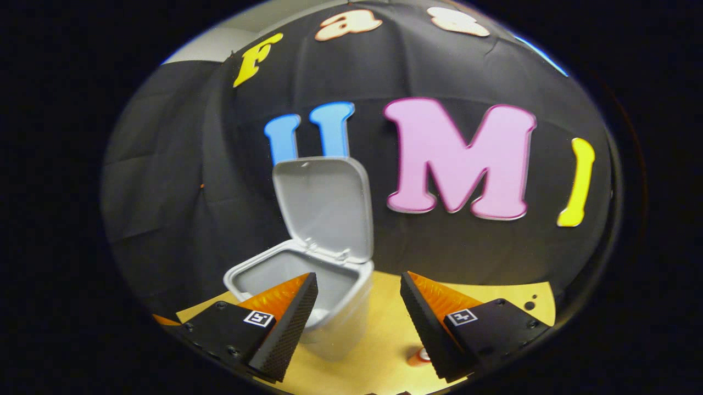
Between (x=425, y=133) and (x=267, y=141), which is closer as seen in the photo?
(x=425, y=133)

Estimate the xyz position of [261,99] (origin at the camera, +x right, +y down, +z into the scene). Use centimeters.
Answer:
(-31.0, -39.3, 42.7)

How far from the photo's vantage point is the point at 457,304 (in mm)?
78

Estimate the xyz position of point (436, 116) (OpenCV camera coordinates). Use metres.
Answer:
(0.185, -0.219, 0.317)

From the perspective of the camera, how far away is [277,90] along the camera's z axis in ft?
1.33

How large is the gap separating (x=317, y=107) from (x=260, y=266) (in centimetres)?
47.3

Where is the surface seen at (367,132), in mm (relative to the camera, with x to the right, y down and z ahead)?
(33, -197, 403)

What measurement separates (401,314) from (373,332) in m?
0.11

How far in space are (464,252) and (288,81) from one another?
0.80 m

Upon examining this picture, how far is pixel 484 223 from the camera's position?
0.36 meters

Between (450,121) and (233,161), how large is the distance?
30.53 inches

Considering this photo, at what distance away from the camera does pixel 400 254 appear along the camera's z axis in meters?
0.52

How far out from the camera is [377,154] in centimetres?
41.7

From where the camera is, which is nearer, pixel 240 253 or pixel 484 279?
pixel 484 279

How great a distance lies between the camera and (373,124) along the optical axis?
38.9 cm

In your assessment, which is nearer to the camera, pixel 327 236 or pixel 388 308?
pixel 327 236

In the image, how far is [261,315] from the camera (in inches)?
2.57

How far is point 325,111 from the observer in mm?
415

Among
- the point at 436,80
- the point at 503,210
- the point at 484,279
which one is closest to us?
the point at 436,80

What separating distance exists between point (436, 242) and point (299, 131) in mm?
543

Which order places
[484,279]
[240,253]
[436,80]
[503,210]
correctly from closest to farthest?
1. [436,80]
2. [503,210]
3. [484,279]
4. [240,253]

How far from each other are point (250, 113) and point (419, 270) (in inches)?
33.84

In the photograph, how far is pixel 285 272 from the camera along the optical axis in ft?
1.16
